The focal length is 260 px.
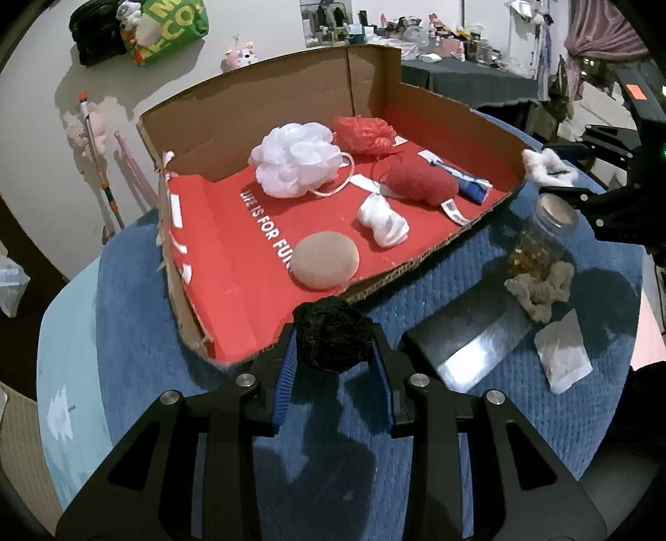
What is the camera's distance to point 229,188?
0.300 m

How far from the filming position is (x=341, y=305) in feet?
0.384

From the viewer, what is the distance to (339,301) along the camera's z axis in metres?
0.120

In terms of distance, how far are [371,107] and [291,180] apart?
23.1 cm

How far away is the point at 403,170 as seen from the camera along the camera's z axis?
241mm

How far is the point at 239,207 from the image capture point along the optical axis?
0.272 meters

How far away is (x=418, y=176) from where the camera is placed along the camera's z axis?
23.4cm

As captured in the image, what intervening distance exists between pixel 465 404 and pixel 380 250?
0.156 m

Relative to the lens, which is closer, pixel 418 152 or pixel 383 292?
pixel 383 292

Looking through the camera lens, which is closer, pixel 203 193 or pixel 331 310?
pixel 331 310

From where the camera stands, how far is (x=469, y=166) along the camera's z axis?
10.95 inches

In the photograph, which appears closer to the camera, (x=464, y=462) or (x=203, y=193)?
(x=464, y=462)

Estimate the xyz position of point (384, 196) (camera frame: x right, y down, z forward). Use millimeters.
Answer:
(56, -72, 256)

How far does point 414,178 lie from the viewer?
9.25 inches

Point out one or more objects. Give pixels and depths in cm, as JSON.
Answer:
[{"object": "blue-covered table", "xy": [137, 316], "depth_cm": 20.0}, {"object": "black box", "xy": [470, 357], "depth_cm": 9.8}]

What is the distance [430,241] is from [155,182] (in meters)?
1.270

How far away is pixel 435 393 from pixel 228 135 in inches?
13.19

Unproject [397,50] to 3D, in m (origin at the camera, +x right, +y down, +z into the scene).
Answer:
(0.098, -0.315, 0.268)
